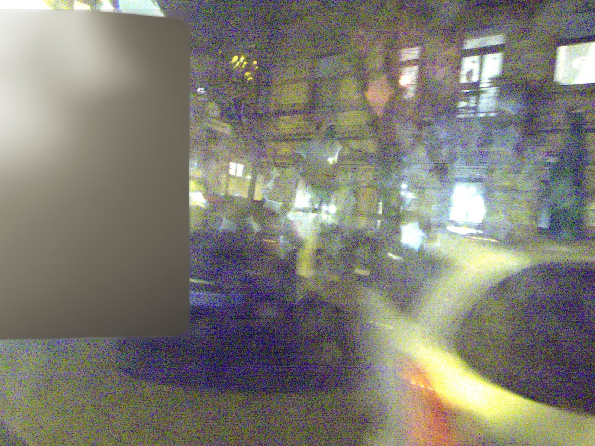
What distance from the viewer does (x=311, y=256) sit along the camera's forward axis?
8.65 m

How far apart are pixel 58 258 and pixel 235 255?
2667 mm

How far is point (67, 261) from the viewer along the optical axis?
4.54 meters

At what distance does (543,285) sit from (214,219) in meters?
2.64

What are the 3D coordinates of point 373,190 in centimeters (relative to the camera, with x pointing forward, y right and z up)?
(1225, 257, 105)

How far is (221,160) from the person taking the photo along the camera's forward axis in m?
11.1

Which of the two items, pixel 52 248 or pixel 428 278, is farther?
pixel 52 248

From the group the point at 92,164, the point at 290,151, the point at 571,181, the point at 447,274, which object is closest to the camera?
the point at 447,274

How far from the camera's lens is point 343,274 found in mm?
8433

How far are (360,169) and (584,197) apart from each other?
6.63 metres

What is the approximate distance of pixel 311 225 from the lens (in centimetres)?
863

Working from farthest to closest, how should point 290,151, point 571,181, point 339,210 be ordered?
point 290,151 → point 339,210 → point 571,181

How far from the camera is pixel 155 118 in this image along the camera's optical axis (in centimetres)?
969

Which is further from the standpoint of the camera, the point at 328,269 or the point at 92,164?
the point at 92,164

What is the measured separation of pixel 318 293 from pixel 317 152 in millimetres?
7584

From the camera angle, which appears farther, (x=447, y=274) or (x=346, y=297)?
(x=346, y=297)

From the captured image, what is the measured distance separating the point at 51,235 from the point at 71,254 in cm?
33

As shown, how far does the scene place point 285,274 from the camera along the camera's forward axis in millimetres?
3375

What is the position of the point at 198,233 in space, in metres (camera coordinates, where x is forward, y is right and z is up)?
(3.22, -0.85, -0.09)

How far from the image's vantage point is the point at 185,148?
422 inches

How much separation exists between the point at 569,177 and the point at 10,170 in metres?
35.6

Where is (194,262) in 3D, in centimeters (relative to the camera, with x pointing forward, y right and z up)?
(321, -88, -33)

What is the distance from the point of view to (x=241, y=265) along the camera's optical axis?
3.21 metres
